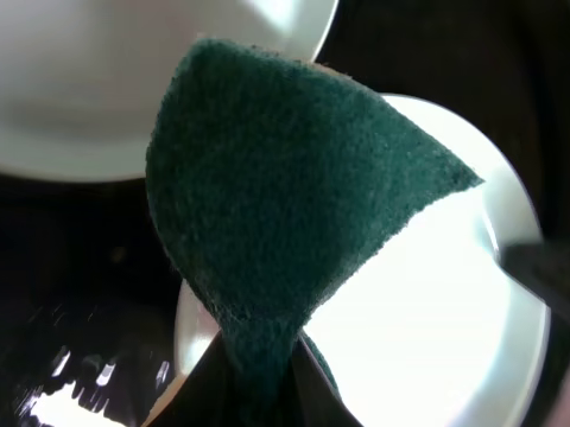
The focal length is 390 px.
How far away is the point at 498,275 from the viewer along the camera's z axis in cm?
21.6

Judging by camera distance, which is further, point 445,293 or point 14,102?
point 445,293

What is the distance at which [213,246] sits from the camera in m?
0.07

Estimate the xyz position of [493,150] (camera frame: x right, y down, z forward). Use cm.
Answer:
(10.3, -3.2, 19.8)

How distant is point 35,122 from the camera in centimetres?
12.6

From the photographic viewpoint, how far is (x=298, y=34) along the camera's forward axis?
159mm

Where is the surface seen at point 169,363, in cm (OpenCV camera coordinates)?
(-4.6, 5.9, 14.8)

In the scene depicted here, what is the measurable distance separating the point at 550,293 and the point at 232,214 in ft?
0.61

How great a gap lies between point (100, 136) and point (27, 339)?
76 mm

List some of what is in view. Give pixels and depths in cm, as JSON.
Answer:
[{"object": "white plate", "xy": [444, 320], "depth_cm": 20.3}, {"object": "dark green sponge", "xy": [290, 202], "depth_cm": 7.2}]

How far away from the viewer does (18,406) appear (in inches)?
4.98

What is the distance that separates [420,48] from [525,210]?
99 mm

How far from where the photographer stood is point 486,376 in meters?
0.21

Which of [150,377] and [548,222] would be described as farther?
[548,222]

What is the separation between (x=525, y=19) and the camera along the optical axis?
22.4 centimetres

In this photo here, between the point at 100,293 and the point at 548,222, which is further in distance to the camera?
the point at 548,222

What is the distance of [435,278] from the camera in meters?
0.20
